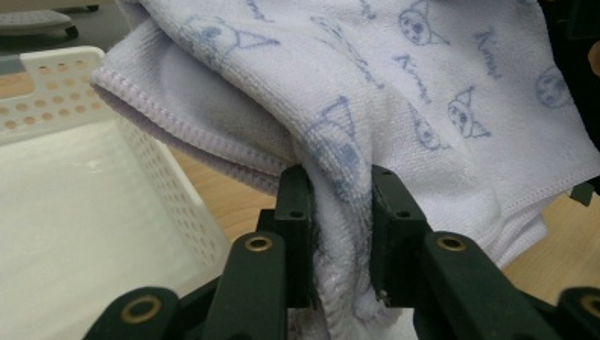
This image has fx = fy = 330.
Prompt: What distance is there between the cloth located at column 337, row 219 and the spot at column 122, row 217? Round it.
Response: 10 inches

Prompt: Is the camera more than 4 inches away from the spot at column 82, row 232?
Response: Yes

Prompt: Of the cloth located at column 337, row 219 and the spot at column 53, row 280, is the latter farther from the camera?
Response: Yes

Prompt: Which of the spot at column 354, row 15 and the spot at column 576, row 214 is the camera farther from?
Response: The spot at column 576, row 214

Prompt: Which is more close to camera, the spot at column 122, row 217 or the spot at column 272, row 61?
Response: The spot at column 272, row 61

